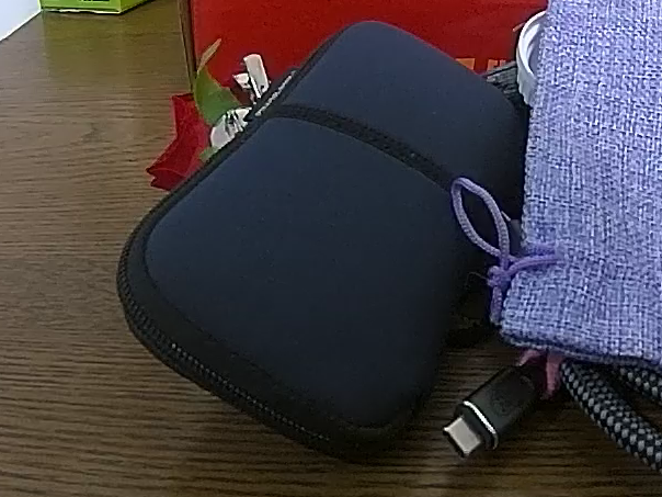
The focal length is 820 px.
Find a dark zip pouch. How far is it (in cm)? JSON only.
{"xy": [315, 240], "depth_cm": 17.1}
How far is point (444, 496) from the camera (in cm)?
16.7
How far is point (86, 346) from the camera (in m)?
0.203
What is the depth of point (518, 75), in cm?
23.1
